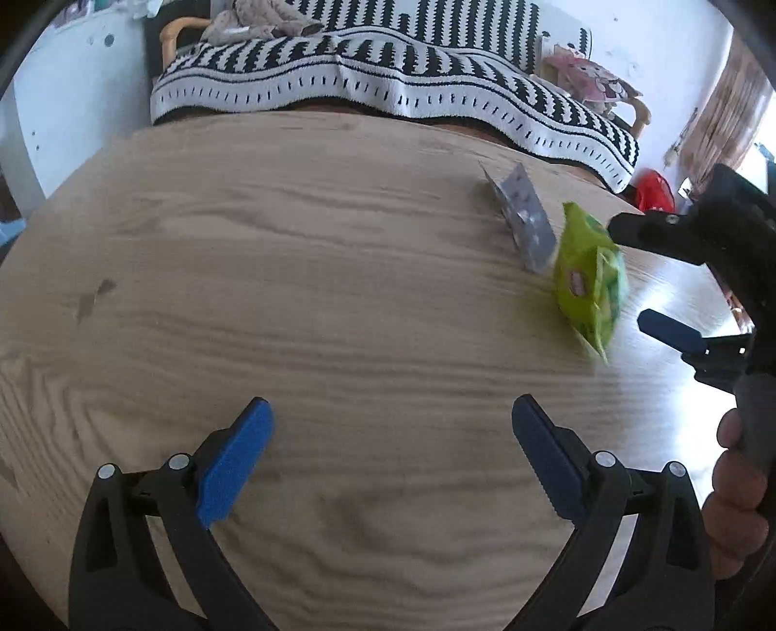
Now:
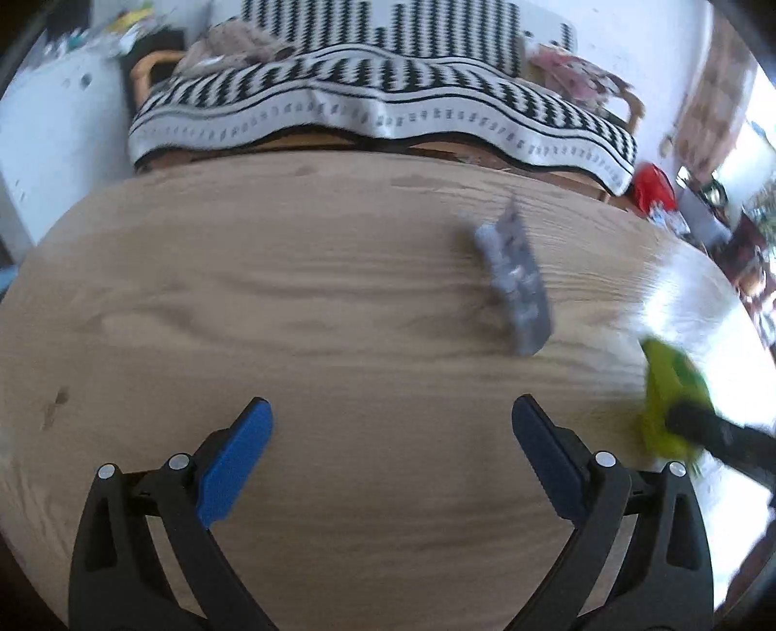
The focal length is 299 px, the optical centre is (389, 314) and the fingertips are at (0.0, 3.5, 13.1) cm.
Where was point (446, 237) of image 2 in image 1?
[462, 192]
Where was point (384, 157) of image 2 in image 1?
[409, 124]
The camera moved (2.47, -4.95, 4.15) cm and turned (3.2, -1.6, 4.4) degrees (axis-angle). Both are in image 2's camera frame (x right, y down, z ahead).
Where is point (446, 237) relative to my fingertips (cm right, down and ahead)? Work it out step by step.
In image 1: (462, 192)
Lens distortion: too large to triangulate
Estimated depth ≈ 19.9 cm
Right of the camera ≈ 4.0 cm
Down from the camera ≈ -5.4 cm
Offset = (right, down, depth) - fingertips = (4.0, -5.4, 19.9) - (0.0, 3.5, 13.1) = (4.0, -8.9, 6.8) cm
Between the fingers? no
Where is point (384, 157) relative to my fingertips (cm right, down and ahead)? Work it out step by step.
In image 1: (409, 124)
Lens distortion: too large to triangulate
Estimated depth ≈ 26.7 cm
Right of the camera ≈ -0.5 cm
Down from the camera ≈ -15.6 cm
Offset = (right, down, depth) - fingertips = (-0.5, -15.6, 26.7) - (0.0, 3.5, 13.1) = (-0.5, -19.1, 13.6) cm
Between the fingers? no
